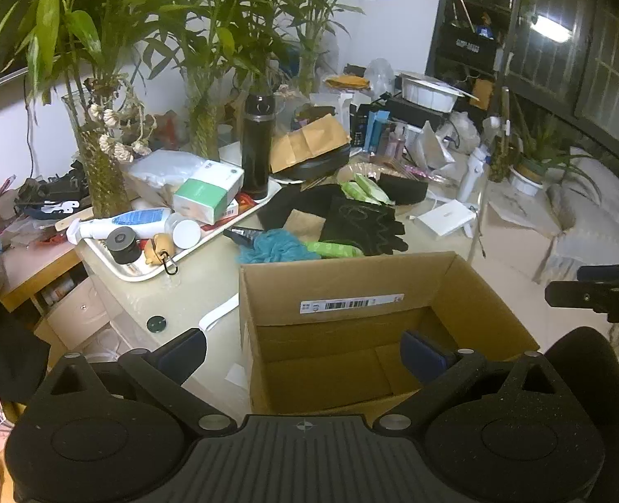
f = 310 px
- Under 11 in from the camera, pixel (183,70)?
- no
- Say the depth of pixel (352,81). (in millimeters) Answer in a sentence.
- The z-distance from the camera to pixel (352,81) is 1050 mm.
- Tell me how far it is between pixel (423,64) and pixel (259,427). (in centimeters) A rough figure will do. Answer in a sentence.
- As the crow flies, pixel (423,64) to pixel (259,427) is 169 cm.
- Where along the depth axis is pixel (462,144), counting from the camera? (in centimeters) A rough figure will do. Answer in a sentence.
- Pixel (462,144) sits 116 cm from the camera.
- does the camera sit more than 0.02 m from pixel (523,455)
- yes
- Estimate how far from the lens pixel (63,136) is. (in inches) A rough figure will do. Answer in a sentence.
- From the viewpoint of this photo, pixel (63,136) is 28 in away.
